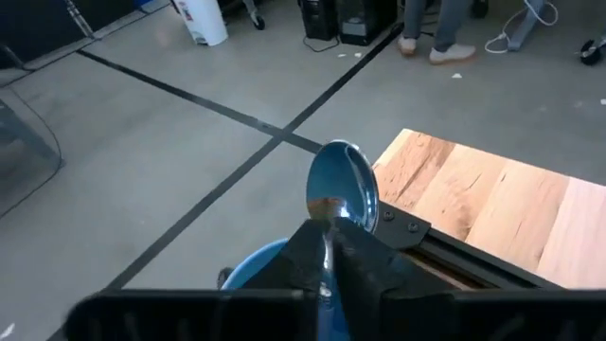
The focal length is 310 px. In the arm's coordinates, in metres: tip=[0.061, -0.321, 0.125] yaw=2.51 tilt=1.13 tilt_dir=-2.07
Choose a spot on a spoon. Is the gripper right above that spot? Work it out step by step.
Spoon: pixel (344, 193)
Where the gripper would land: (372, 334)
Offset right in the image ≈ 0.006 m, ignoring height (the point only appears left of the landing spot because of the viewpoint)
Offset up in the image ≈ 0.017 m
Image right, in the arm's axes = (cos(yaw), sin(yaw)) = (cos(2.51), sin(2.51)) = (-0.807, 0.590)
Image up, in the arm's axes = (-sin(yaw), cos(yaw)) = (-0.590, -0.807)
Move = offset right × image right + offset up × image up = 0.006 × (-0.807, 0.590) + 0.017 × (-0.590, -0.807) = (-0.015, -0.010) m
Goal = tip + move = (0.061, -0.321) + (-0.015, -0.010) = (0.046, -0.331) m
Distance to move = √((-0.015)² + (-0.010)²) = 0.018 m
Lined up (within 0.02 m)? 0.018 < 0.02, so yes
